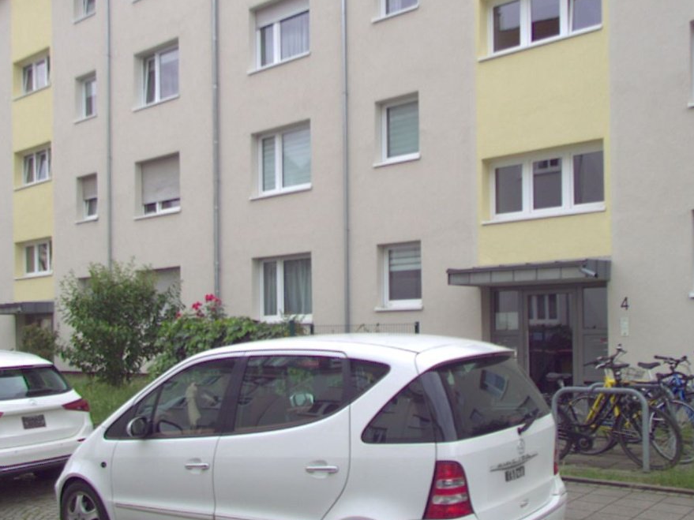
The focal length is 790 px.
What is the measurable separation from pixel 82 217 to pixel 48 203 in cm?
148

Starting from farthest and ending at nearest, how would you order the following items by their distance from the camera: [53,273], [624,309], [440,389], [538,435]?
1. [53,273]
2. [624,309]
3. [538,435]
4. [440,389]

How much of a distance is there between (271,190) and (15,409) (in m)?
10.6

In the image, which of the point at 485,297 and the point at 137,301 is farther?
the point at 137,301

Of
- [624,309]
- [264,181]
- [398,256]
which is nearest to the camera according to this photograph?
[624,309]

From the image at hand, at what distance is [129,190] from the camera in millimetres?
20329

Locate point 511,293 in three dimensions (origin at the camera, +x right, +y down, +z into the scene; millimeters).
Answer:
(2999, 607, 14700)

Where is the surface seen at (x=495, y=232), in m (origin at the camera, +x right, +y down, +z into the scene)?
(2.53, -0.44, 13.81)

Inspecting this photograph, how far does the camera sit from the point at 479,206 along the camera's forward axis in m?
14.1

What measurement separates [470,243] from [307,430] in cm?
898

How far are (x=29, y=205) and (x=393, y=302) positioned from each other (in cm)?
1339

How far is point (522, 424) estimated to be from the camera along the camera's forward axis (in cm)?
440

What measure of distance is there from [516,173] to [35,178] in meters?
15.4

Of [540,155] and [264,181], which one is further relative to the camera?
[264,181]

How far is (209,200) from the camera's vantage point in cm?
1837

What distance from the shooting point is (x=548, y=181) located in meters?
16.4

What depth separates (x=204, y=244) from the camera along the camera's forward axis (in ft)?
60.4

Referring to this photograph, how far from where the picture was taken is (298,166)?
17190 millimetres

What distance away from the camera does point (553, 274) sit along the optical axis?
12.1 meters

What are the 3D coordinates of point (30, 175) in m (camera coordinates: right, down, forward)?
(-9.95, -2.57, 24.48)

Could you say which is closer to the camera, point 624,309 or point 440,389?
point 440,389

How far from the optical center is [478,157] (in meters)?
14.1

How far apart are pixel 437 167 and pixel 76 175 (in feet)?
38.3
